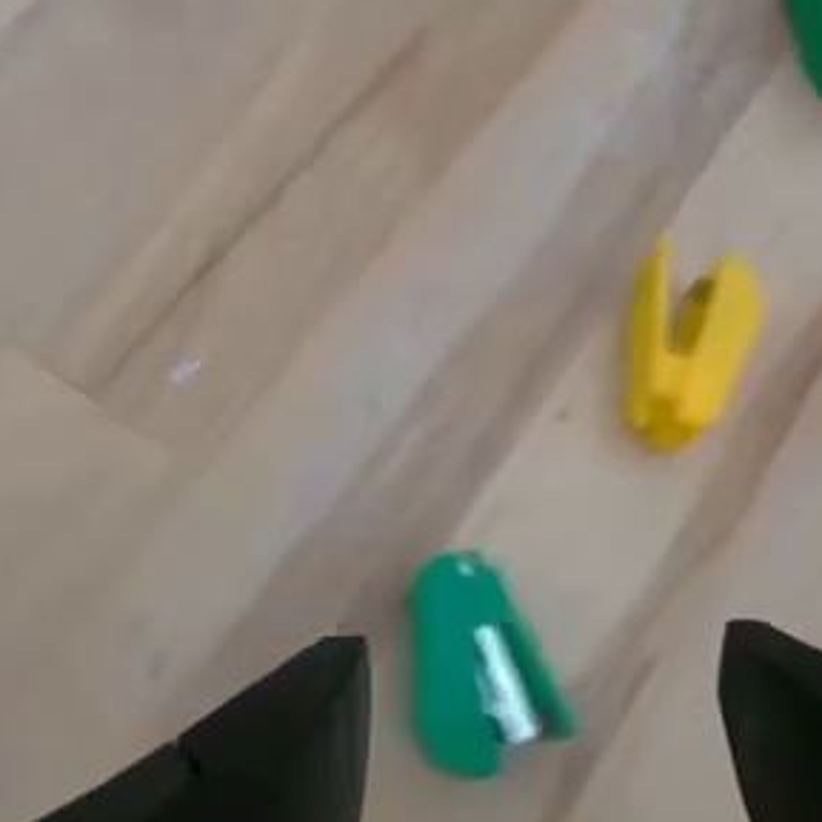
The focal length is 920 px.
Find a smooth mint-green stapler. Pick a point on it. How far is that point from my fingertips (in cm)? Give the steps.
Where the fingertips would meet: pixel (543, 657), depth: about 10.9 cm
Smooth mint-green stapler: pixel (492, 706), depth: about 16.3 cm
Forward = object depth - fingertip depth = 16.3 - 10.9 = 5.4 cm
Right of the fingertips: about -0.4 cm
Down from the fingertips: about 1.8 cm
Total distance = sqrt(forward^2 + right^2 + down^2) = sqrt(5.4^2 + (-0.4)^2 + 1.8^2) = 5.7 cm
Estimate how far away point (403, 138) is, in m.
0.203
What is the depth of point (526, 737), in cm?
17.5
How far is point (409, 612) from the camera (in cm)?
17.7
